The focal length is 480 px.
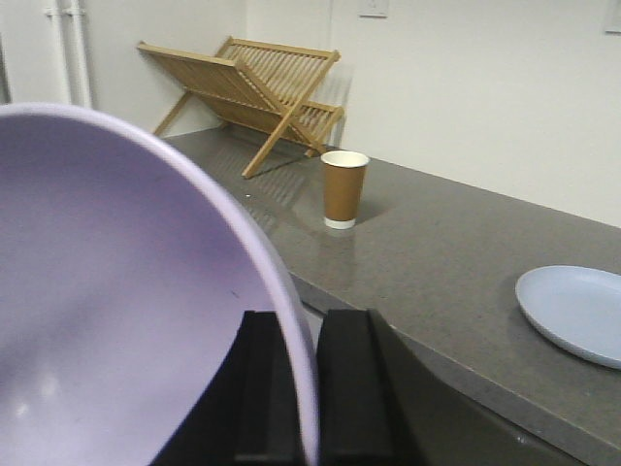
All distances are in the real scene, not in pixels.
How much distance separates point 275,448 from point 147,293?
9.8cm

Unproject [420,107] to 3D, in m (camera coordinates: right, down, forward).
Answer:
(0.268, -0.266, 1.168)

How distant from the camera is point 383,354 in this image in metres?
0.095

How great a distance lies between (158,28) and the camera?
1.323m

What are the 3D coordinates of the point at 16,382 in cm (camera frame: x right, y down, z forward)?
(-9.5, 5.4, 15.7)

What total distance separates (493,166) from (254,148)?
0.635 metres

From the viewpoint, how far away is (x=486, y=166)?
1101 mm

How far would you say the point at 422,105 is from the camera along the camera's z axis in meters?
1.165

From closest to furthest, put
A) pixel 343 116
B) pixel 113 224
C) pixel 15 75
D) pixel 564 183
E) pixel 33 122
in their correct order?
1. pixel 33 122
2. pixel 113 224
3. pixel 564 183
4. pixel 15 75
5. pixel 343 116

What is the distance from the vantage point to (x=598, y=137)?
36.86 inches

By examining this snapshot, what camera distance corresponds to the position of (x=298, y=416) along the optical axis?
8.4cm

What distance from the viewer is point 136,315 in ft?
0.532

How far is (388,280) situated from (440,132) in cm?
53.4

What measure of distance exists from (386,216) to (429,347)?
38.8 centimetres

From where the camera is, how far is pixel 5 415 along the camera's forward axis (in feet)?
0.506

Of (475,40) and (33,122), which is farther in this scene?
(475,40)

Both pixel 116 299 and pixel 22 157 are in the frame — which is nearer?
pixel 22 157

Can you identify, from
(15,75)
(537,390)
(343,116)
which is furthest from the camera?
(343,116)

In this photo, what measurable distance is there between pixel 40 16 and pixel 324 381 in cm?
129.2

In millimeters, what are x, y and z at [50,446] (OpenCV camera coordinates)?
(-83, 74, 155)

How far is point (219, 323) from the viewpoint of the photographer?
154mm
